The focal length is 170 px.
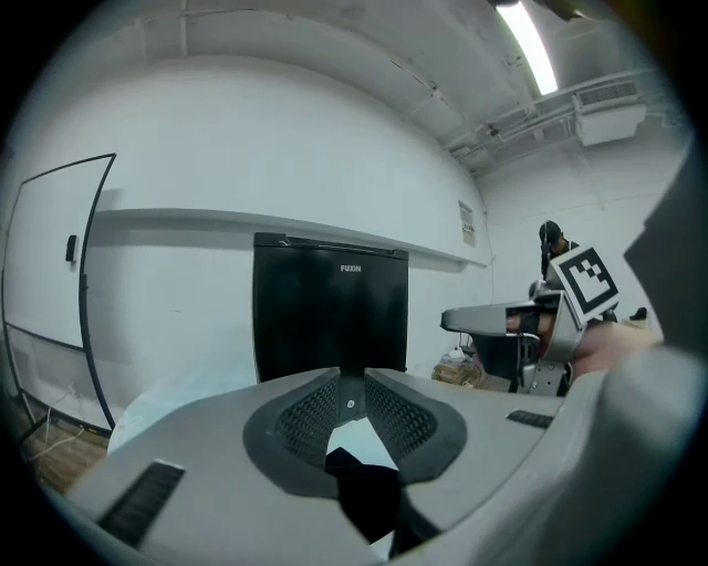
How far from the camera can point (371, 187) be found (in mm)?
1041

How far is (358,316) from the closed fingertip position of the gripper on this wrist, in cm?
27.2

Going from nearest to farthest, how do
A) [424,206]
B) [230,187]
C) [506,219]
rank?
[230,187], [424,206], [506,219]

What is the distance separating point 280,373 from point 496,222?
122.73 inches

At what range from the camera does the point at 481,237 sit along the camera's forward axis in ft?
6.682

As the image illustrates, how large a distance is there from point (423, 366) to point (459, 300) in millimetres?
916

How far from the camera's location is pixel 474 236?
1.894m

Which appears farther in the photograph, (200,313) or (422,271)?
(422,271)

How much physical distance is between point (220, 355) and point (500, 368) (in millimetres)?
1065

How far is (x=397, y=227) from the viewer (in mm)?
1149

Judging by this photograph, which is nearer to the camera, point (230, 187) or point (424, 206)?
point (230, 187)

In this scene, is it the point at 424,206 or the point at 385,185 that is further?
the point at 424,206

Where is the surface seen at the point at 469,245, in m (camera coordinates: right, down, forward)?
(1.398, -0.463, 1.793)

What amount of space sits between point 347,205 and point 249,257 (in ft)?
2.075

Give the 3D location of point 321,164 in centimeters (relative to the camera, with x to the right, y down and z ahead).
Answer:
(-20.4, -71.7, 86.5)

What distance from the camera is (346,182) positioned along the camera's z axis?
94.9 centimetres

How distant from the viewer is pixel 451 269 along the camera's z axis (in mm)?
1731

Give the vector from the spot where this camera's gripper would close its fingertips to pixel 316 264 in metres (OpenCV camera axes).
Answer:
(-0.087, -0.092, 0.227)

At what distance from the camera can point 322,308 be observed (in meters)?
0.341

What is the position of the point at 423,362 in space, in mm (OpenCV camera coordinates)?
(651, 759, 1459)

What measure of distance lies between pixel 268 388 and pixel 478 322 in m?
0.191

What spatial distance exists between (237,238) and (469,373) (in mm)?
2228

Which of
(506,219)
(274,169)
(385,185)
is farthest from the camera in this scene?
(506,219)

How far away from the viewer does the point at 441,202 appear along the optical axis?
4.912 ft

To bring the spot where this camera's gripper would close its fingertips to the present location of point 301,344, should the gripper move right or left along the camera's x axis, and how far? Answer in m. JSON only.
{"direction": "left", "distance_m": 0.118}

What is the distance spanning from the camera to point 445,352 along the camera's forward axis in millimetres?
1665

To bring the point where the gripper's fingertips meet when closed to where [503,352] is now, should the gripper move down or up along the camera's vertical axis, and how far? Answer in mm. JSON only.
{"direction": "down", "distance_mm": 22}
